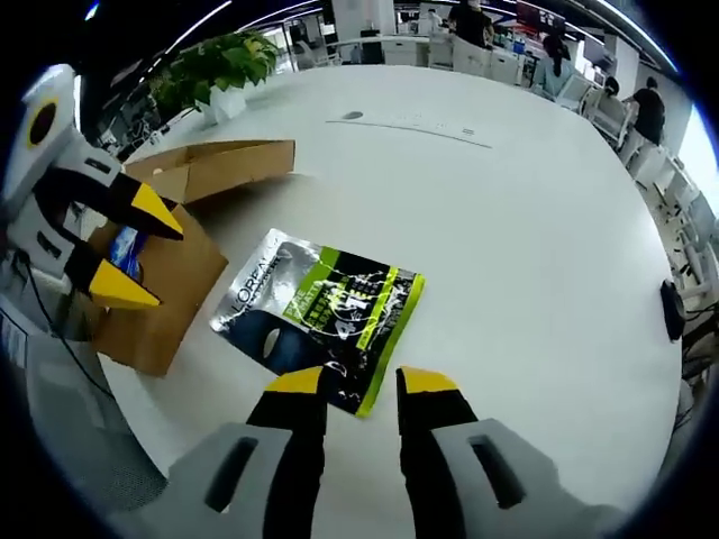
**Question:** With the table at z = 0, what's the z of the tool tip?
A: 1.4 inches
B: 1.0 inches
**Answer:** A

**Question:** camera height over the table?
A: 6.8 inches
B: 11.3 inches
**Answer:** A

